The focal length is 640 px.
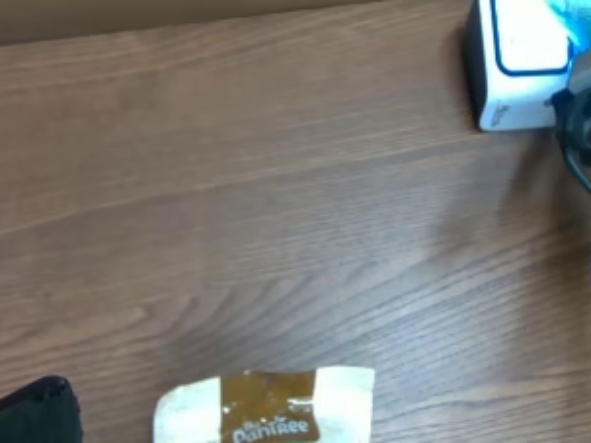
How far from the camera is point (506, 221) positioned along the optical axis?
1.794ft

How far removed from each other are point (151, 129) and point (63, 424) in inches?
19.59

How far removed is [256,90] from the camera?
589mm

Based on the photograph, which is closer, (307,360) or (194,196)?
(307,360)

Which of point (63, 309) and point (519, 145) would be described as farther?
point (519, 145)

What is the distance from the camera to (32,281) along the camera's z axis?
540 mm

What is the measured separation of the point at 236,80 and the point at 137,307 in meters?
0.216

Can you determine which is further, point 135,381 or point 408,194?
point 408,194

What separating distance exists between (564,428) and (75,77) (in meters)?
0.516

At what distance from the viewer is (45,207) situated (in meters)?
0.558

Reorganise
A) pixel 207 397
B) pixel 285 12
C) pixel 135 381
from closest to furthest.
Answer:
pixel 207 397 → pixel 135 381 → pixel 285 12

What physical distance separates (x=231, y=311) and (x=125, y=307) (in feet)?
0.266

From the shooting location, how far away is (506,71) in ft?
1.696

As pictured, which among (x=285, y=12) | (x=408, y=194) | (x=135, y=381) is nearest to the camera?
(x=135, y=381)

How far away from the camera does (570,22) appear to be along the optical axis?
1.551 ft

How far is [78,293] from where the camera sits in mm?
536

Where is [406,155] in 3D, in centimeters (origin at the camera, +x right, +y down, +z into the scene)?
(10.2, -6.1, 56.7)

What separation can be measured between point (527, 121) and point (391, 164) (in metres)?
0.135

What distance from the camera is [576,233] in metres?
0.542

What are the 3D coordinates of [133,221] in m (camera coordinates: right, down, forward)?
(-0.129, -0.001, 0.553)

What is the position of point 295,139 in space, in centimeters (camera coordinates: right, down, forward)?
(0.2, -7.4, 57.3)

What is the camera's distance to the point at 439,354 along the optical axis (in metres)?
0.514

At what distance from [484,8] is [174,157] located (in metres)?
0.297
